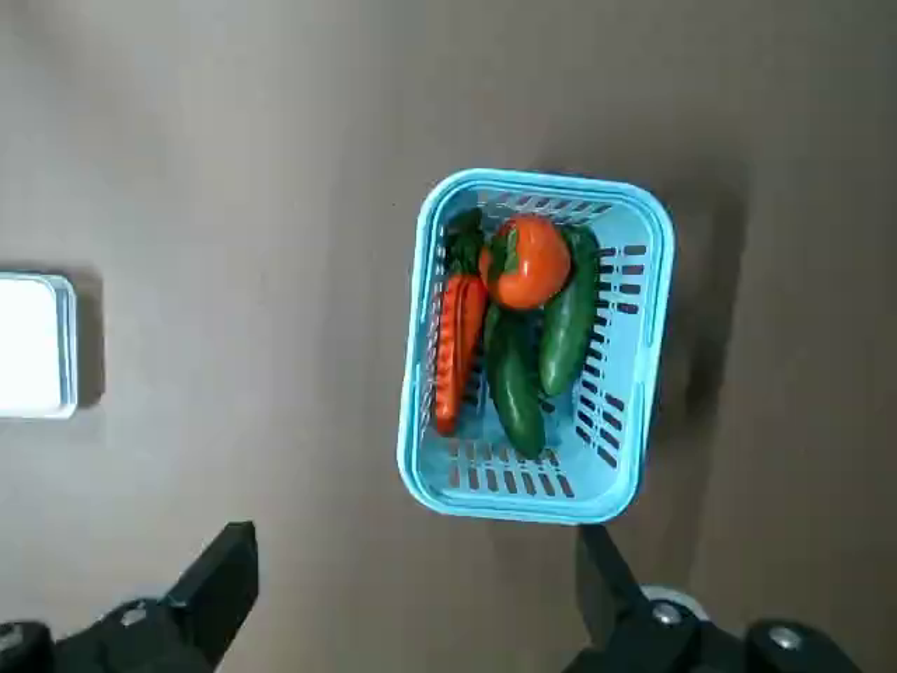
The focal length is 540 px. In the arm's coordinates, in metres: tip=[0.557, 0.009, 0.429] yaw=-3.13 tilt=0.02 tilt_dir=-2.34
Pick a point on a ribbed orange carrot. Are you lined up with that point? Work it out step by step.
Ribbed orange carrot: at (452, 352)
Going straight down, the gripper lands at: (437, 354)
Gap right in the image ≈ 0.015 m
Gap up in the image ≈ 0.002 m
Image right, in the arm's axes = (cos(yaw), sin(yaw)) = (cos(-3.13), sin(-3.13)) = (-1.000, -0.012)
Image up, in the arm's axes = (-sin(yaw), cos(yaw)) = (0.012, -1.000)
Move = gap right · image right + gap up · image up = 0.015 · (-1.000, -0.012) + 0.002 · (0.012, -1.000) = (-0.015, -0.002) m
New position = tip + move = (0.557, 0.009) + (-0.015, -0.002) = (0.542, 0.007) m
Length of the move = √((-0.015)² + (-0.002)²) = 0.015 m
Lined up (within 0.02 m)? 0.015 < 0.02, so yes
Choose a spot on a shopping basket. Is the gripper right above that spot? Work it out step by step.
Shopping basket: at (637, 407)
Going straight down, the gripper lands at: (437, 354)
Gap right in the image ≈ 0.165 m
Gap up in the image ≈ -0.032 m
Image right, in the arm's axes = (cos(yaw), sin(yaw)) = (cos(-3.13), sin(-3.13)) = (-1.000, -0.012)
Image up, in the arm's axes = (-sin(yaw), cos(yaw)) = (0.012, -1.000)
Move = gap right · image right + gap up · image up = 0.165 · (-1.000, -0.012) + (-0.032) · (0.012, -1.000) = (-0.165, 0.030) m
New position = tip + move = (0.557, 0.009) + (-0.165, 0.030) = (0.392, 0.039) m
Length of the move = √((-0.165)² + 0.030²) = 0.168 m
Lined up (within 0.02 m)? 0.168 ≥ 0.02, so no
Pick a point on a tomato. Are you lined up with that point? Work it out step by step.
Tomato: at (526, 262)
Going straight down, the gripper lands at: (437, 354)
Gap right in the image ≈ 0.081 m
Gap up in the image ≈ 0.088 m
Image right, in the arm's axes = (cos(yaw), sin(yaw)) = (cos(-3.13), sin(-3.13)) = (-1.000, -0.012)
Image up, in the arm's axes = (-sin(yaw), cos(yaw)) = (0.012, -1.000)
Move = gap right · image right + gap up · image up = 0.081 · (-1.000, -0.012) + 0.088 · (0.012, -1.000) = (-0.080, -0.089) m
New position = tip + move = (0.557, 0.009) + (-0.080, -0.089) = (0.477, -0.080) m
Length of the move = √((-0.080)² + (-0.089)²) = 0.120 m
Lined up (within 0.02 m)? 0.120 ≥ 0.02, so no
